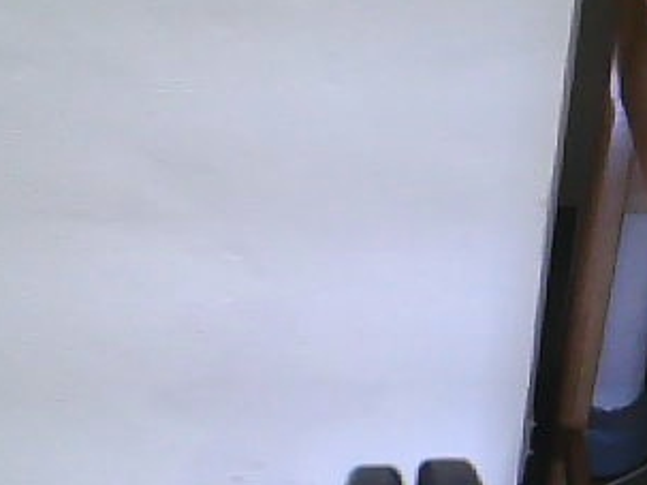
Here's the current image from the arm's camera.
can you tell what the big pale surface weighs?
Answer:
No, its weight can't be told from a photo.
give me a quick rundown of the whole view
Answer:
A plain whitish surface fills most of the frame, with two dark gripper tips poking in at the bottom. Along the right edge there's a narrow strip of blurry background with dark, brown and bluish areas.
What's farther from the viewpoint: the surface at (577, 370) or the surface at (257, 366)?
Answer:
the surface at (577, 370)
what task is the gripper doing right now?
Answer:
No clear task is visible, since the gripper is just facing a mostly blank surface.
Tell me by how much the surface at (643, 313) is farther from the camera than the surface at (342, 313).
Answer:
~11.8 inches
